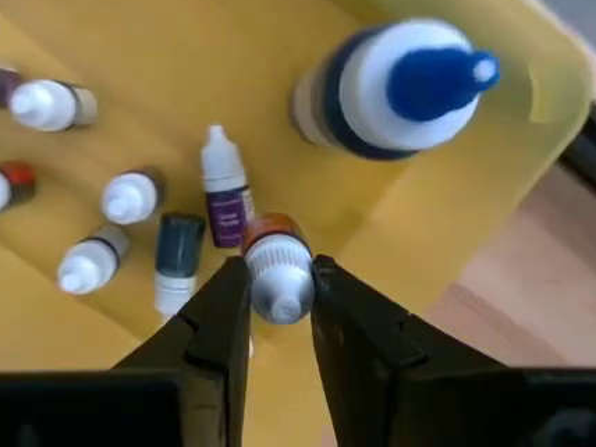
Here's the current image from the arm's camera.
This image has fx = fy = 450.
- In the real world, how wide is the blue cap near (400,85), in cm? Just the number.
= 1.2
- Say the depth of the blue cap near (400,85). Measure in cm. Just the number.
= 8.9
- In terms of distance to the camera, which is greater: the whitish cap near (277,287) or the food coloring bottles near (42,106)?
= food coloring bottles
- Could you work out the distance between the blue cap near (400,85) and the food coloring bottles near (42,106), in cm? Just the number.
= 11.4
